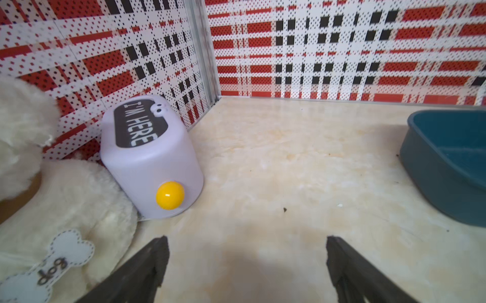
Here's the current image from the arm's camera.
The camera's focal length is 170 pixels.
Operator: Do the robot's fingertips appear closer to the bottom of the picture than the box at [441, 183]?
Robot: Yes.
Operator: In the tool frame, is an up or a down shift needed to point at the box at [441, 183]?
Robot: Down.
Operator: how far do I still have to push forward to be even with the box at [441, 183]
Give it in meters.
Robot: ~0.100 meters.
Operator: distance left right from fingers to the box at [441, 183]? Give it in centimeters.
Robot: Right: 23.2 centimeters.
